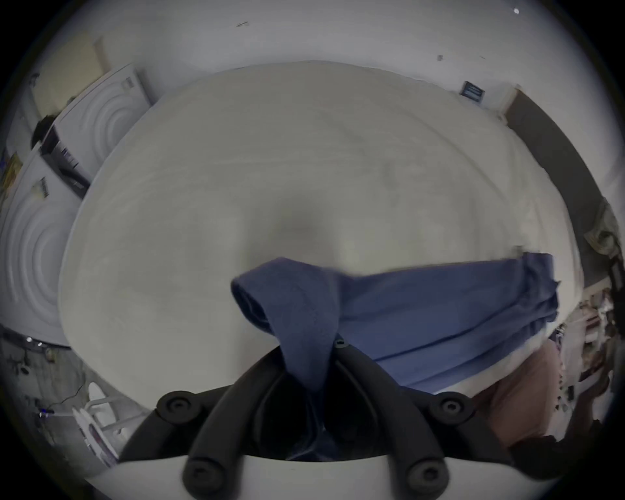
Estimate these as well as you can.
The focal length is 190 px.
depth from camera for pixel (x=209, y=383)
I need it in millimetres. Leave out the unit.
156

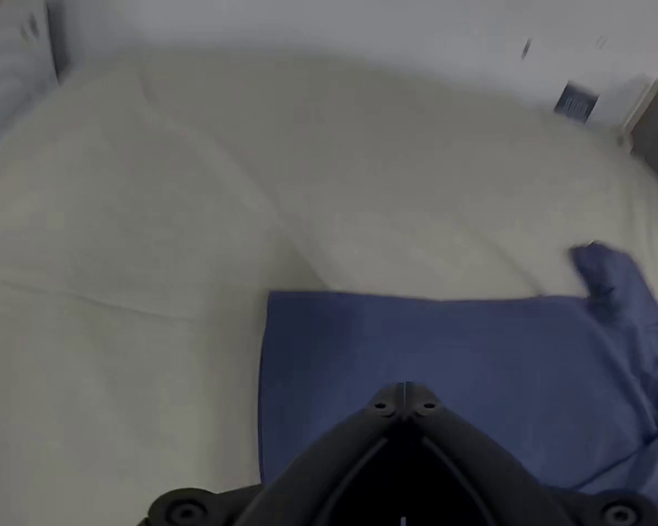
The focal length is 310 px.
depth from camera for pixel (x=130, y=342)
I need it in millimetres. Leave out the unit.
265

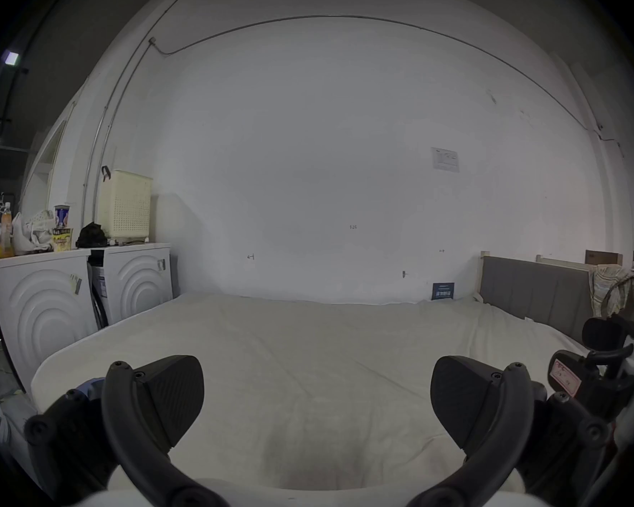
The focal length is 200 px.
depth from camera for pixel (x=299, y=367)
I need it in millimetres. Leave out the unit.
529

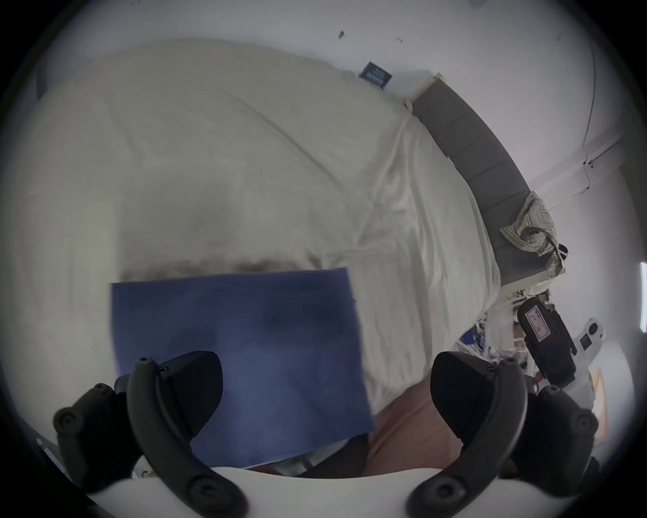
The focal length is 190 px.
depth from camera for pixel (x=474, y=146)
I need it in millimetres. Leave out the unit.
607

